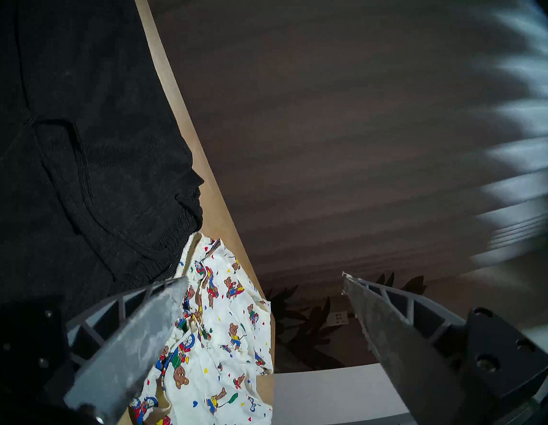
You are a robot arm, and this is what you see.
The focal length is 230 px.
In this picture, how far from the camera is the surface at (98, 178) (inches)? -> Depth: 8.0 inches.
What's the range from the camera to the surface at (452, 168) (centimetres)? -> About 107.4 centimetres from the camera.
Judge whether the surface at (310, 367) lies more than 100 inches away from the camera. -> no
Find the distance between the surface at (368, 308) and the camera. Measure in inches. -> Roughly 3.6 inches from the viewpoint.
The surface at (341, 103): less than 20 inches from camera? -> no
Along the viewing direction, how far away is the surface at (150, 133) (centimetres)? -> The depth is 28.5 centimetres.
